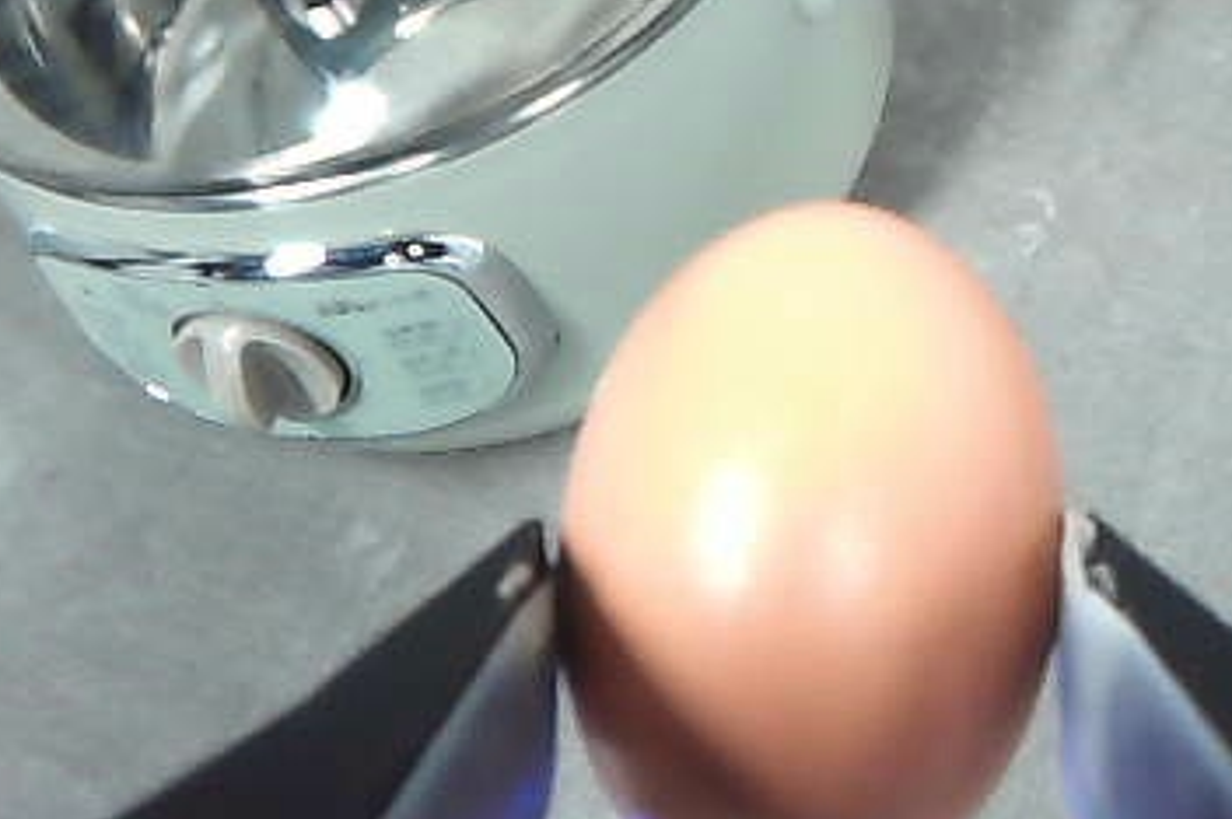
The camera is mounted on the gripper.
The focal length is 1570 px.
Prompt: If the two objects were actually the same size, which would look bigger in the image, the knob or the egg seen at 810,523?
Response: The egg

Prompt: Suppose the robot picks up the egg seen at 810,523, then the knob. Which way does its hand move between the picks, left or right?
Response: Left

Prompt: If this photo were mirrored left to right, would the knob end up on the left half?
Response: No

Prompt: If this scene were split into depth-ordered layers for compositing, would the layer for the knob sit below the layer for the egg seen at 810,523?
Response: Yes

